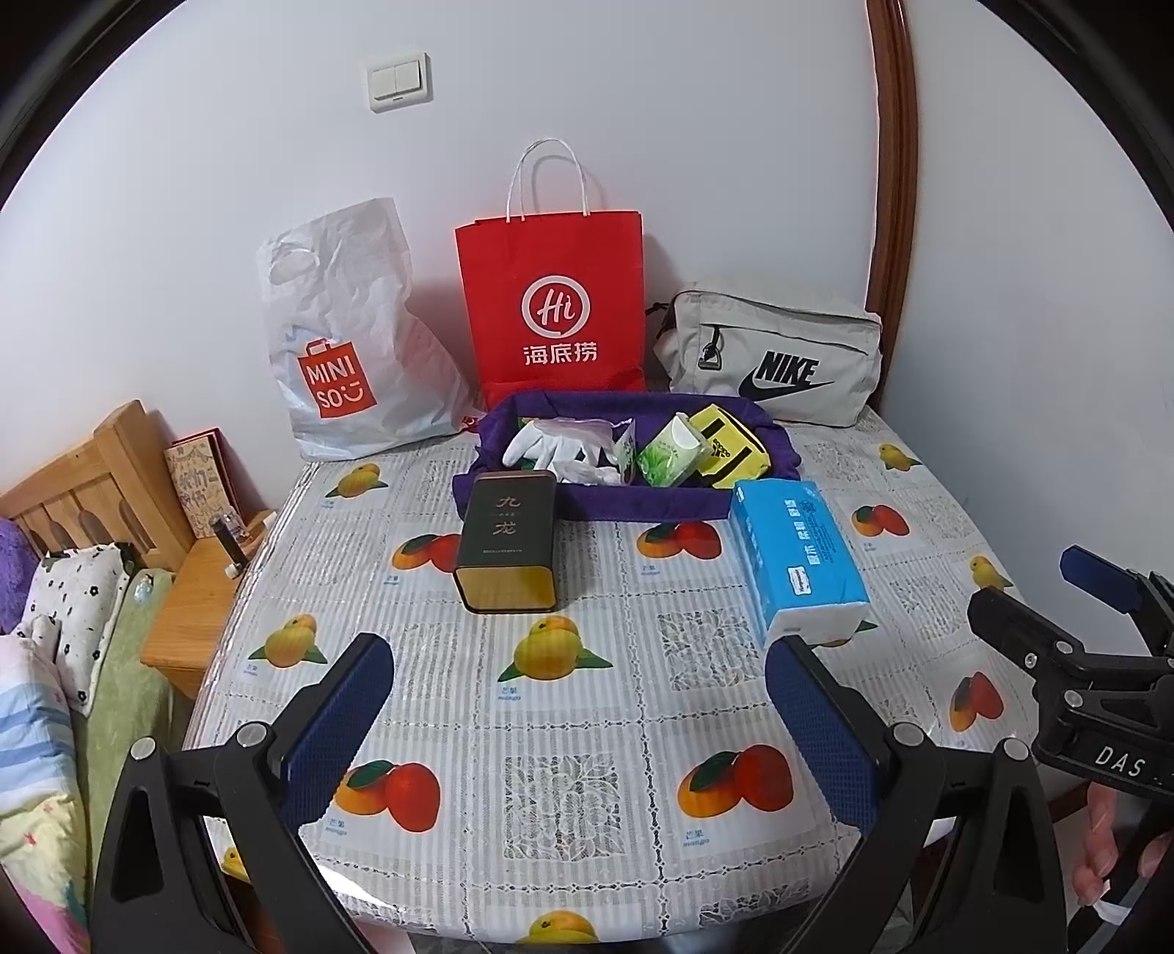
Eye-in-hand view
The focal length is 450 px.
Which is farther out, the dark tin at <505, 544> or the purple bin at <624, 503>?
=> The purple bin
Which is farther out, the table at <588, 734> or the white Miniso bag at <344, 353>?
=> The white Miniso bag
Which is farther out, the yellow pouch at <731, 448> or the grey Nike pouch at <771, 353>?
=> The grey Nike pouch
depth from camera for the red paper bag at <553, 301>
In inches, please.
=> 20.3 inches
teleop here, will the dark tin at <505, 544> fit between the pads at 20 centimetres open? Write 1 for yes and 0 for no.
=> 1
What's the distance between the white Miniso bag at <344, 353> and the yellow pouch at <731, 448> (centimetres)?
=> 44.5 centimetres
